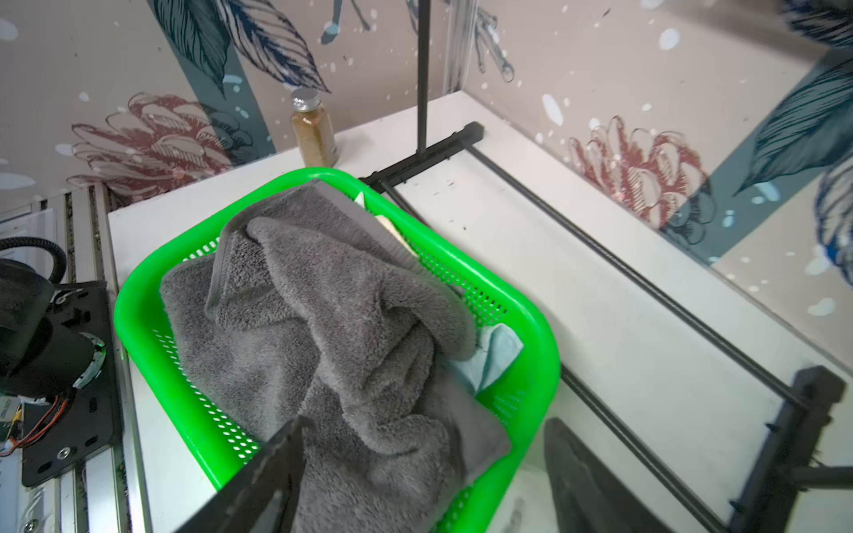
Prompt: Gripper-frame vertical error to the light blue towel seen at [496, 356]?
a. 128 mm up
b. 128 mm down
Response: b

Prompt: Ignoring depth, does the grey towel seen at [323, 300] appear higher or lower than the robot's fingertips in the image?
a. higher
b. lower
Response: a

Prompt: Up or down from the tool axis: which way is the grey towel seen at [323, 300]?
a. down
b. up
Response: a

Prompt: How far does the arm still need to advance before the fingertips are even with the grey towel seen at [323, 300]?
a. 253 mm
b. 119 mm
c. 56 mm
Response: b

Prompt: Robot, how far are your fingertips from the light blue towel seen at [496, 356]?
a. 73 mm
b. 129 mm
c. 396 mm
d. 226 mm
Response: d

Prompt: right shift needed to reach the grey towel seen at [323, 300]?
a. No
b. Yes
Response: a

